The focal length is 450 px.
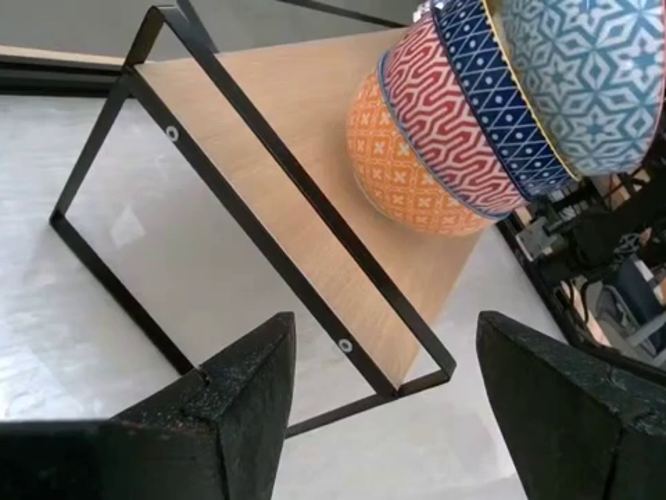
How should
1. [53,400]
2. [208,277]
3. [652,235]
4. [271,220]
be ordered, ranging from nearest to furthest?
1. [271,220]
2. [53,400]
3. [208,277]
4. [652,235]

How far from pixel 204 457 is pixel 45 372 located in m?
0.25

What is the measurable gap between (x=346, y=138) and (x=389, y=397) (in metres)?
0.16

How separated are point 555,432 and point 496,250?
692 mm

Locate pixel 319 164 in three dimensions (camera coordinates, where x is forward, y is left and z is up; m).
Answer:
(0.251, 0.007, 0.047)

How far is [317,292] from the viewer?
0.719 feet

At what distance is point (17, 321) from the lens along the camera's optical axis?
0.25 meters

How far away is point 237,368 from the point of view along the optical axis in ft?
0.25

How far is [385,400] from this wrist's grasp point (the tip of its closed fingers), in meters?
0.13

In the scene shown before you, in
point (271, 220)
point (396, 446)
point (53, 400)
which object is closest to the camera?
point (271, 220)

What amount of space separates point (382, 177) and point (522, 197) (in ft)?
0.24

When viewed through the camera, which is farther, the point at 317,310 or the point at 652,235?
the point at 652,235

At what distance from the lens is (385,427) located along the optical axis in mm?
396

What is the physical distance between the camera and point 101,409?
0.26 meters

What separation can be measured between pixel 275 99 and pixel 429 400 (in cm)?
33.6

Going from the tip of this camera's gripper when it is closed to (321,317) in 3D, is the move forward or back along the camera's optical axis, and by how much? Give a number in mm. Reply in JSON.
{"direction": "forward", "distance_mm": 112}

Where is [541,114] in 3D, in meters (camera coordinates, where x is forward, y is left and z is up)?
(0.187, -0.088, 0.057)

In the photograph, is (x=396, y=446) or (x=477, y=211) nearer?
(x=477, y=211)

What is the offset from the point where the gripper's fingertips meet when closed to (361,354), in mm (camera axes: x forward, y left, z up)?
(111, -1, -31)

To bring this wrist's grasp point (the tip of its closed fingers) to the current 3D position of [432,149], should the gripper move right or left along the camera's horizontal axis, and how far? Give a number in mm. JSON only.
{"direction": "right", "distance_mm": 35}

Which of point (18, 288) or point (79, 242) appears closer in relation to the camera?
point (18, 288)

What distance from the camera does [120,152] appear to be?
26.3cm

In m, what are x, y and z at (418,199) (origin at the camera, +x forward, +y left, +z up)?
(0.238, -0.046, 0.027)

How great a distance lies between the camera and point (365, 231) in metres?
0.25

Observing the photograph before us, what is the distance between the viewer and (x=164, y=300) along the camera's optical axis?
0.30 metres

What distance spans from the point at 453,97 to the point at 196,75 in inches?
4.74

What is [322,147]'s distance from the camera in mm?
261
